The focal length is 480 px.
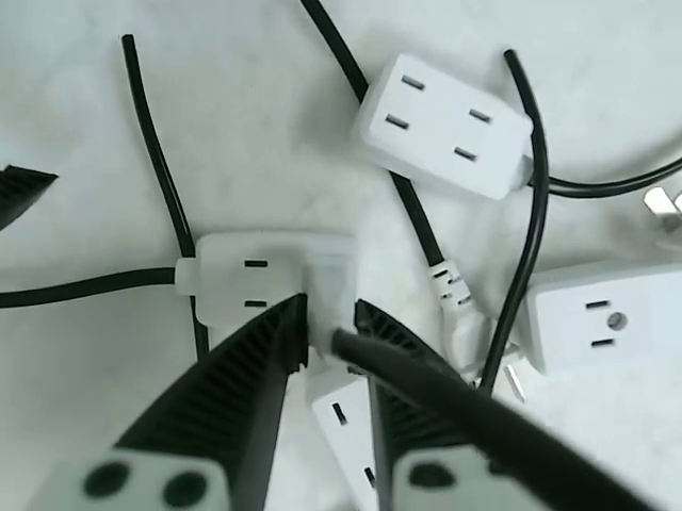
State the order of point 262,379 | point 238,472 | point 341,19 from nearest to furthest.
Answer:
point 238,472 < point 262,379 < point 341,19

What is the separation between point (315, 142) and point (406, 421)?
0.10 m

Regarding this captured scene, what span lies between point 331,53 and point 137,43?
6.5 centimetres

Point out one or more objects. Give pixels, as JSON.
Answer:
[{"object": "white plug", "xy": [325, 266]}]

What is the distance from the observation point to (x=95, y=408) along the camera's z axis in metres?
0.17

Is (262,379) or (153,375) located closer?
(262,379)

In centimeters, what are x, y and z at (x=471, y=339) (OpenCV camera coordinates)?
(4.6, 3.1, 16.3)

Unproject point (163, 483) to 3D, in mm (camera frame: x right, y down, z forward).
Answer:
(-25, 35, 72)

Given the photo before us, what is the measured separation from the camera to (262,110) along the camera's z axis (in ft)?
0.54

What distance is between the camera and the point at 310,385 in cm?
16.0

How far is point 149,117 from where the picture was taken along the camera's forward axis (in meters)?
0.16

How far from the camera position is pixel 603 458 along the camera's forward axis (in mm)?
172

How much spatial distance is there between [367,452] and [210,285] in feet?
0.24

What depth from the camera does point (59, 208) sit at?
0.16m

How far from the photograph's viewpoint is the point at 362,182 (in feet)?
0.54

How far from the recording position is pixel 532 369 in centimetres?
16.9

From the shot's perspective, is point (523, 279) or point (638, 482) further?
point (638, 482)

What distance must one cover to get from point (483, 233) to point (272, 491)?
11.6 centimetres
